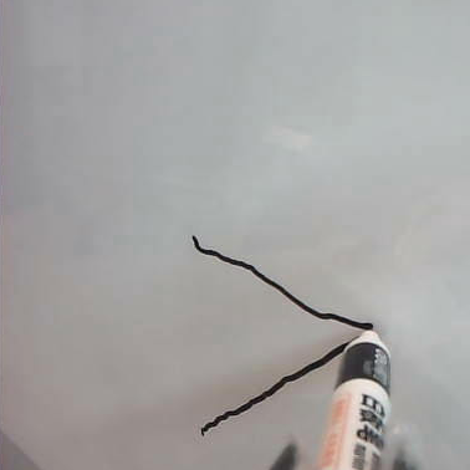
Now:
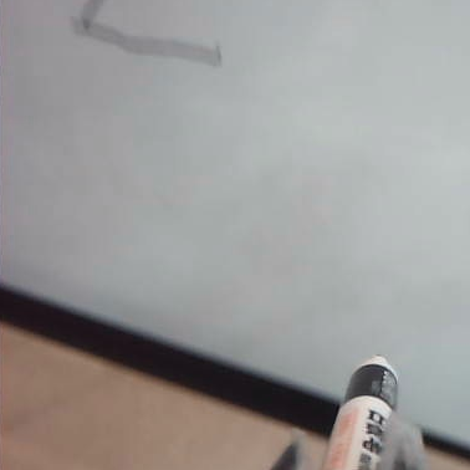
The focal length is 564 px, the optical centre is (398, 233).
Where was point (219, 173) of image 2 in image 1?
out of view
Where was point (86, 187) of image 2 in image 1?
out of view
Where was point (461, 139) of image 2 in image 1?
out of view
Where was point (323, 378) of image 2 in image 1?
out of view
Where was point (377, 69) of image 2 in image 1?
out of view
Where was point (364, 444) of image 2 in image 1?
on the gripper
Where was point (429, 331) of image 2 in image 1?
out of view
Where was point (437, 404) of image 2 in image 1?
out of view
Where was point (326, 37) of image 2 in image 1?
out of view
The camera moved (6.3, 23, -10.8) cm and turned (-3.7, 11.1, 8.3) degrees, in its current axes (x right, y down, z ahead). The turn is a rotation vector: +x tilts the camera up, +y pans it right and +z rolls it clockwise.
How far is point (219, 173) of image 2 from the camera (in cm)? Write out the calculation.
Match in image 1: out of view, so can't triangulate
Estimated depth ≈ 36.8 cm
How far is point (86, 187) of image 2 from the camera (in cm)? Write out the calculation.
Match in image 1: out of view, so can't triangulate
Estimated depth ≈ 41.2 cm
